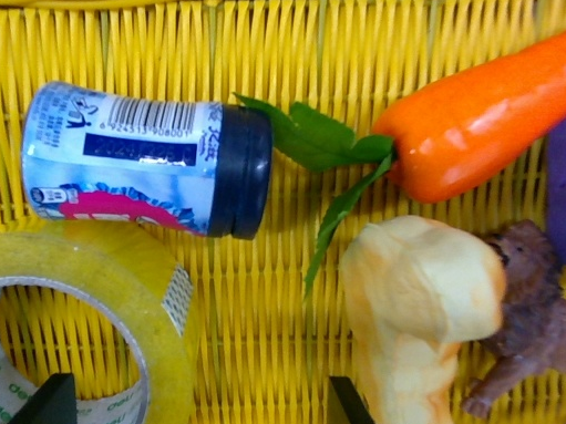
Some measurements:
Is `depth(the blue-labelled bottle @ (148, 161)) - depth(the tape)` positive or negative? negative
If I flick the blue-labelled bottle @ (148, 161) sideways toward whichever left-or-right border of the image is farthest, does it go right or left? right
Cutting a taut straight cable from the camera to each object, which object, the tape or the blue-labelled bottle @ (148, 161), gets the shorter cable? the blue-labelled bottle
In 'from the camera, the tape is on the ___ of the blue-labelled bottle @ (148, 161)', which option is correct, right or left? left
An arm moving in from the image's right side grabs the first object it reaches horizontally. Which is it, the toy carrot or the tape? the toy carrot
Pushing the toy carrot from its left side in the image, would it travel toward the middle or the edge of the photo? the edge
